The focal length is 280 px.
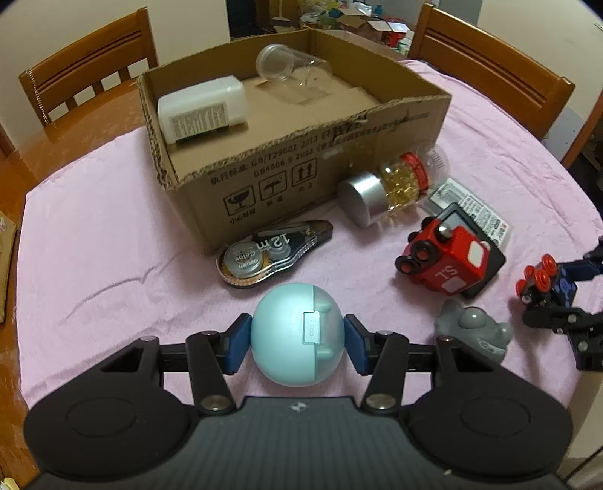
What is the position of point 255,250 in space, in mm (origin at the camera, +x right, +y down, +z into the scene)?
(-28, -2, 187)

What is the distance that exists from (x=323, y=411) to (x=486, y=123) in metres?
0.432

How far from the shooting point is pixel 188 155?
230 mm

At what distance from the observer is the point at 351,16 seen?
86.28 inches

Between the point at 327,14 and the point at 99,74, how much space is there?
10.250 ft

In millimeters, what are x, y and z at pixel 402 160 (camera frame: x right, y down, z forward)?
(79, -71, 194)

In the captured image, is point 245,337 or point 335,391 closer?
point 245,337

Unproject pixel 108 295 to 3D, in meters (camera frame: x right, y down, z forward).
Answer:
(-0.146, 0.032, 0.179)

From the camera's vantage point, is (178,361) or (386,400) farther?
(178,361)

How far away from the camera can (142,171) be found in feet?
0.809

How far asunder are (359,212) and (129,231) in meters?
0.188

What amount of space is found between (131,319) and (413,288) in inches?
7.99

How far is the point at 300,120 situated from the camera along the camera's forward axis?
0.847ft

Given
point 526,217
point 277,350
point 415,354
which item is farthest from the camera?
point 526,217

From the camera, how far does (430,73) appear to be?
38.1 cm

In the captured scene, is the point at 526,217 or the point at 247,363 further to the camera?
the point at 526,217

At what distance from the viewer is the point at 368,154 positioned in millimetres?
203

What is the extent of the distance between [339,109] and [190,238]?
20.1 cm

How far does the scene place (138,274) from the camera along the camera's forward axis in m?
0.189

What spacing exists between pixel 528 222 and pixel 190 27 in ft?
6.809

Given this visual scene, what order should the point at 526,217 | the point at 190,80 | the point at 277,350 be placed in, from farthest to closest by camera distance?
the point at 190,80 > the point at 526,217 > the point at 277,350

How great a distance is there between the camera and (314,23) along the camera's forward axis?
100.73 inches

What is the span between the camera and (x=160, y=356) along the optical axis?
8.8 centimetres
